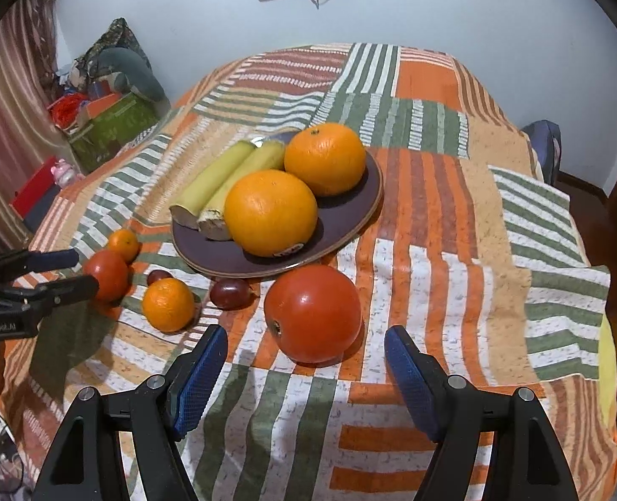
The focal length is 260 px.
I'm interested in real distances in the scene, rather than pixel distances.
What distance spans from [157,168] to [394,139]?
303mm

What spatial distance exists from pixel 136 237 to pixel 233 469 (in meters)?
0.225

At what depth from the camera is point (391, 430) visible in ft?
0.298

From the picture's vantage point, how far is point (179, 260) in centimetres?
20.0

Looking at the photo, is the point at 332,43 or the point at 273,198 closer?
the point at 273,198

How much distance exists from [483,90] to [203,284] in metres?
0.598

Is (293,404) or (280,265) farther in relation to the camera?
(280,265)

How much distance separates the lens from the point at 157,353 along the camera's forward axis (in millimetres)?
139

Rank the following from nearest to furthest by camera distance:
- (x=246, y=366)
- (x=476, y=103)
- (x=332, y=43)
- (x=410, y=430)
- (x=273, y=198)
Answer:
(x=410, y=430)
(x=246, y=366)
(x=273, y=198)
(x=476, y=103)
(x=332, y=43)

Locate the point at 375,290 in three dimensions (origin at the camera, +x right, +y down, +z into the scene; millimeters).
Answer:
(41, 24, 156)

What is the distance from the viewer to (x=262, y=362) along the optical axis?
13.4cm

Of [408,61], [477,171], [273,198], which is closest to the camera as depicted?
[273,198]

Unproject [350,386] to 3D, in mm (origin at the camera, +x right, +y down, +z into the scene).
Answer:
(21, 66, 114)

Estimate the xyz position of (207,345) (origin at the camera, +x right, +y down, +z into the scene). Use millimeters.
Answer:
(-39, 37, 91)

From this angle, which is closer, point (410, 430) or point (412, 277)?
point (410, 430)

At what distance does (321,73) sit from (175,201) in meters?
0.380

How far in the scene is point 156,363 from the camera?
13.3cm

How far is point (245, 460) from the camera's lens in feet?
0.306

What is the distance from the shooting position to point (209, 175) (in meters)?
0.219

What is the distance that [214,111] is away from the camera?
1.147 ft

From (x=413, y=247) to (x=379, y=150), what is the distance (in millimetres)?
149

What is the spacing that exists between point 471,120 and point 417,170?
7.61 inches

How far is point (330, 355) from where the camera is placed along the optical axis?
0.383ft
